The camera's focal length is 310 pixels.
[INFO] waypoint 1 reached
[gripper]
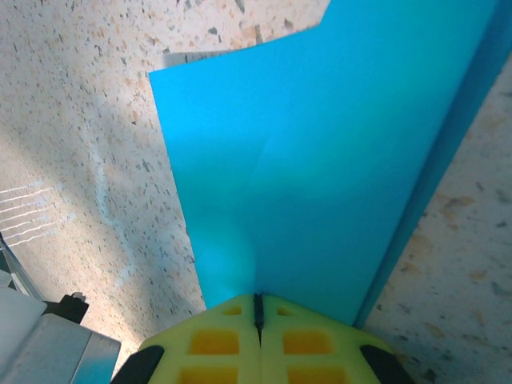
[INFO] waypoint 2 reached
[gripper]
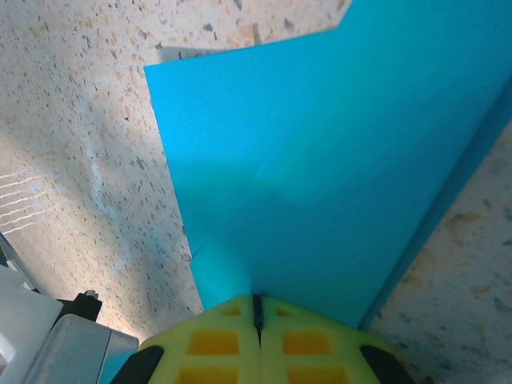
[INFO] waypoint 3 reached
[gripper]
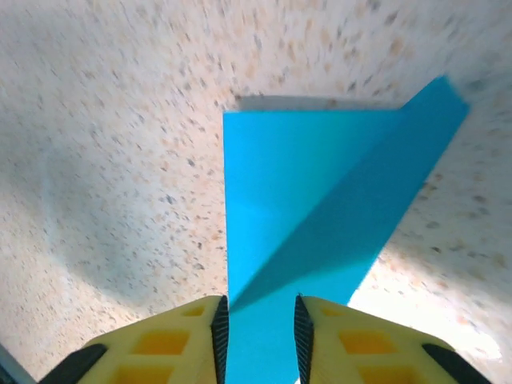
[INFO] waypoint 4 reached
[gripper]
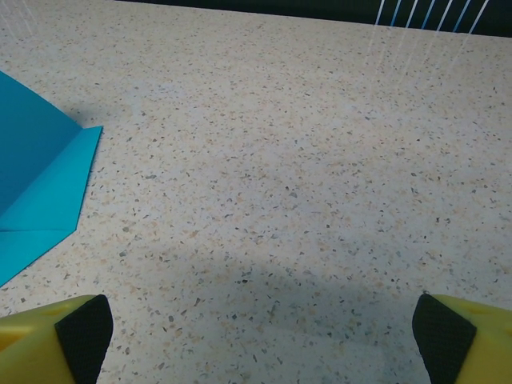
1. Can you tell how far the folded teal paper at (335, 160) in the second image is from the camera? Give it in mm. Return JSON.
{"value_mm": 60}
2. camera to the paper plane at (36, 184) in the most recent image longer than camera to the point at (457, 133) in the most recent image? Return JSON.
{"value": false}
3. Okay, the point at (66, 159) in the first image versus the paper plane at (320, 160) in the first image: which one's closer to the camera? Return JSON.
{"value": "paper plane at (320, 160) in the first image"}
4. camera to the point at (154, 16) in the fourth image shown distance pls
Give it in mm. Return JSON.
{"value_mm": 388}
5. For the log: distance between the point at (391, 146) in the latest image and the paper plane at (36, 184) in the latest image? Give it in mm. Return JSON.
{"value_mm": 263}
